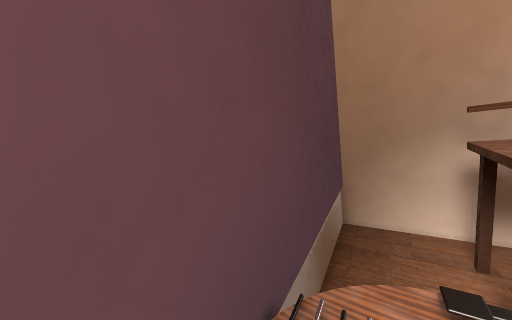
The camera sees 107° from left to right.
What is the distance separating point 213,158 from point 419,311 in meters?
0.567

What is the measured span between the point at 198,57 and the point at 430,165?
2.135m

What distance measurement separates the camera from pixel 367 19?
1.697 metres

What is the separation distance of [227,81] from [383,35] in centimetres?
196.9

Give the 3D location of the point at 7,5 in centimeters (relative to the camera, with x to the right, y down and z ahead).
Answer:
(-20.2, -12.6, 15.5)

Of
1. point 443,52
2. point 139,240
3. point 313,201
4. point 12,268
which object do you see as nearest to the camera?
point 12,268

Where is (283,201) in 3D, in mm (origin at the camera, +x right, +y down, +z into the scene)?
(83, 125, 574)

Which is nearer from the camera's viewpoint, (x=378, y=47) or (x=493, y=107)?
(x=493, y=107)

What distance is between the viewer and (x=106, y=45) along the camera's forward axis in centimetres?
21.1

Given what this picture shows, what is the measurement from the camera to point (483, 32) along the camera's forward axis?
1.366 metres

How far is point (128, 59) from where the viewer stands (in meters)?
0.229

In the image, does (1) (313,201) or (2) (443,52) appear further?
(2) (443,52)

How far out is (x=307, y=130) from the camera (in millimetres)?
777

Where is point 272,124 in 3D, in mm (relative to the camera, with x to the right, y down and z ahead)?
(46, -98, 528)

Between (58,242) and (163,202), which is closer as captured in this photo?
(58,242)

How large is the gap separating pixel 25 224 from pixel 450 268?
2189mm

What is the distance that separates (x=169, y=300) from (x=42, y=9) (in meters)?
0.351

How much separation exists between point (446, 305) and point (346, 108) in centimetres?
181.6

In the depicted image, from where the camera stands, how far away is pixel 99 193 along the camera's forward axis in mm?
203

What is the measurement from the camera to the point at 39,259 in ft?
0.546

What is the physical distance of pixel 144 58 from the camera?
0.245m

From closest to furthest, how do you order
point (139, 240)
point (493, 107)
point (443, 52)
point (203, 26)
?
1. point (139, 240)
2. point (203, 26)
3. point (493, 107)
4. point (443, 52)

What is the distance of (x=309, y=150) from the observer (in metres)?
0.792
